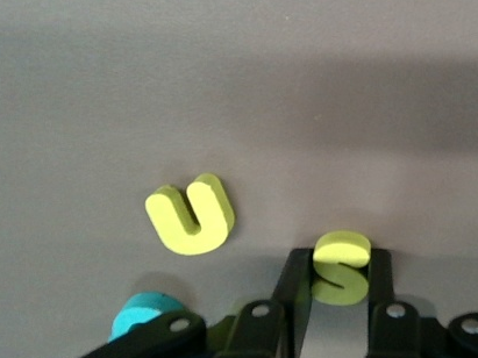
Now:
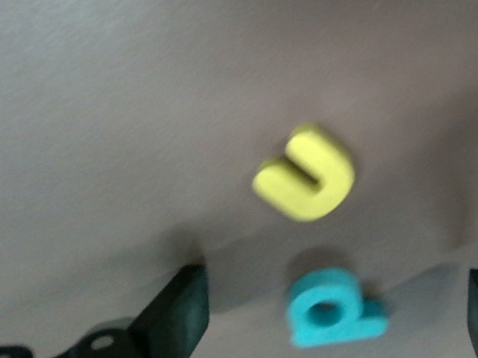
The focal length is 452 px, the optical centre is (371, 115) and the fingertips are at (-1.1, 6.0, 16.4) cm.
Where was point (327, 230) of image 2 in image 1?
[187, 266]
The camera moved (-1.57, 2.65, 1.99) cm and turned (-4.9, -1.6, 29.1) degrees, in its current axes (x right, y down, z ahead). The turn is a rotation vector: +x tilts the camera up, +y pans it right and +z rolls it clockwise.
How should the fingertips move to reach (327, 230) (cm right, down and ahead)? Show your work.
In image 1: (187, 266)
Lens distortion: small
Without the rotation = (187, 266) rotated by (4.9, 1.6, -29.1) degrees = (290, 288)
Shift in y = 288 − 230 = 58 px
Pixels from centre = 288 − 115 = 173 px
Depth = (focal length × move down − pixels from centre × move ahead) ÷ shift = (452 × 2.65 − 173 × 1.99) ÷ 58 = (1197.8 − 344.27) ÷ 58 = 853.53 ÷ 58 = 14.7 cm
Right of the camera = (x − centre x) × depth ÷ focal length = (327 − 371) × 14.7 ÷ 452 = -1.4 cm
Down from the camera = (y − centre y) × depth ÷ focal length = (230 − 115) × 14.7 ÷ 452 = 3.7 cm
Offset = (right, down, depth) − fingertips = (-1.4, 3.7, 14.7) − (-1.1, 6.0, 16.4) = (-0.3, -2.3, -1.7) cm
Between the fingers? no
